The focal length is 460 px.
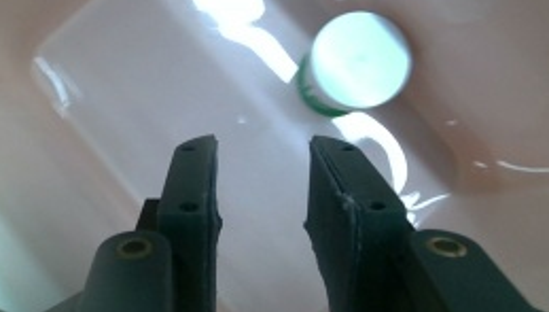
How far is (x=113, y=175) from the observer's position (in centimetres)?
23.9

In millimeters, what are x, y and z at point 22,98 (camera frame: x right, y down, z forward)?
(-132, -30, 228)

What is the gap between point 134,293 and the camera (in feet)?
0.193

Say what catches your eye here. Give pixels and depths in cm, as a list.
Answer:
- white cap [361,58]: 19.3 cm

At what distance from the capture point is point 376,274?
81mm

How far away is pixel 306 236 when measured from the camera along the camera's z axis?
24.8cm

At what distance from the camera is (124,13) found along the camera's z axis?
240 mm

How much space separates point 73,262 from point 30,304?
3.2 centimetres

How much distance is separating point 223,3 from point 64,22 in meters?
0.087

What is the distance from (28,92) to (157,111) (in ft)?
0.228

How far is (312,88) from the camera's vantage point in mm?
204

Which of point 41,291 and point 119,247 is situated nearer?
point 119,247

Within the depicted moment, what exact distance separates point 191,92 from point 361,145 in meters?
0.094

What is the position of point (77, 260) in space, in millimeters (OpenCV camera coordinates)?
(-105, 56, 237)

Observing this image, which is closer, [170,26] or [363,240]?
[363,240]

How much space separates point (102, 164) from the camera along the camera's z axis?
9.40 inches

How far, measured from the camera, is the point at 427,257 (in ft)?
0.227

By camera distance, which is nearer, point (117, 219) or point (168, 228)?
point (168, 228)
